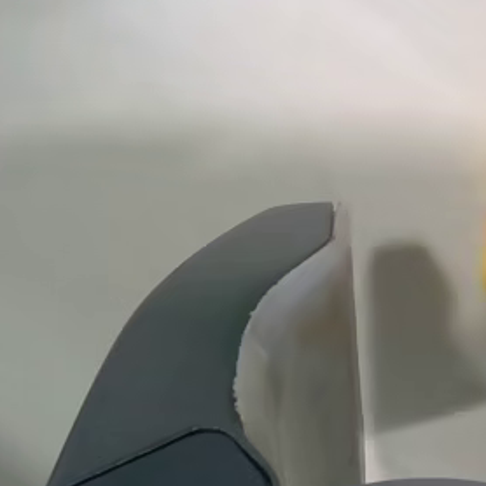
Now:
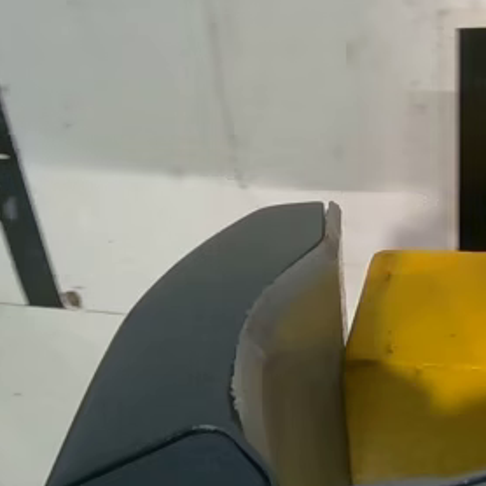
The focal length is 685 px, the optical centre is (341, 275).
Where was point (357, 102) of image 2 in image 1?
out of view
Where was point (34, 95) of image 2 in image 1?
out of view
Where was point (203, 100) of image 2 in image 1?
out of view
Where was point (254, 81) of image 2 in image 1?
out of view
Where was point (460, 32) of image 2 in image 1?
out of view
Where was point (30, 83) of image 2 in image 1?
out of view
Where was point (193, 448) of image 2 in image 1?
on the gripper
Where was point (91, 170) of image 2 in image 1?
out of view
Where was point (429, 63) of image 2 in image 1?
out of view
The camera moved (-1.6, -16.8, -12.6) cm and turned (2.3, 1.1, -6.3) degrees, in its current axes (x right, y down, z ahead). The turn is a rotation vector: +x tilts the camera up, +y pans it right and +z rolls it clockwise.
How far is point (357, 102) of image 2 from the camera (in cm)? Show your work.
Match in image 1: out of view, so can't triangulate
Estimated depth ≈ 22.2 cm
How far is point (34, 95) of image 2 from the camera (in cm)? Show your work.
Match in image 1: out of view, so can't triangulate
Estimated depth ≈ 25.2 cm
